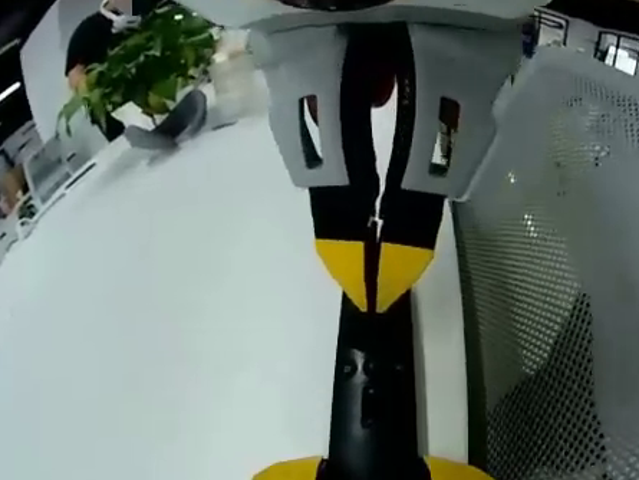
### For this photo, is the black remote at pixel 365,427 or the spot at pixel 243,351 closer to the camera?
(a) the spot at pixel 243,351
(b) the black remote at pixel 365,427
b

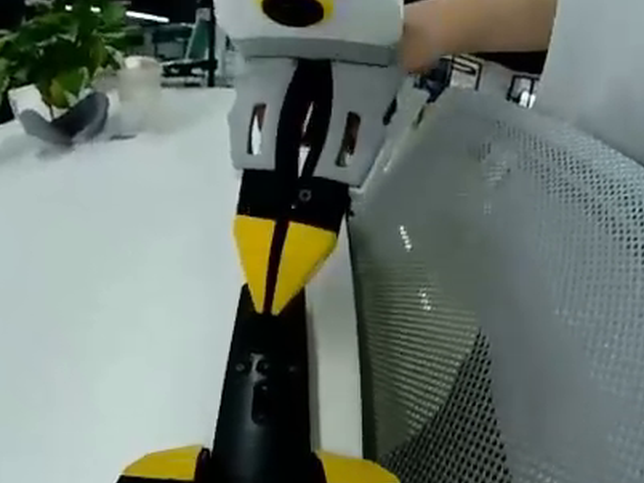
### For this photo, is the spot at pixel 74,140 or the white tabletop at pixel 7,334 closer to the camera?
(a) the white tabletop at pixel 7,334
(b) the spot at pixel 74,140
a

